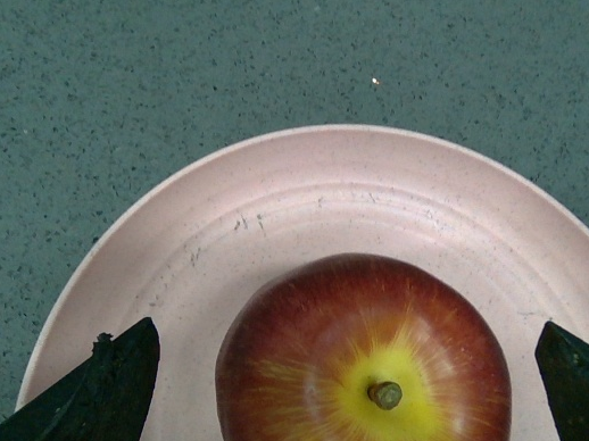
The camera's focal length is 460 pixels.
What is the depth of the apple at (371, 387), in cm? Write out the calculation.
Real size ≈ 6.9 cm
Endpoints: (216, 387), (509, 387)
Size in pixels = 509 - 216 = 293 px
Distance from the camera = focal length × real size / size in pixels = 460 × 6.9 / 293 = 10.8 cm
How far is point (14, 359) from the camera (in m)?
0.169
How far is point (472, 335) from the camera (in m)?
0.107
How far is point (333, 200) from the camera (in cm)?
19.1
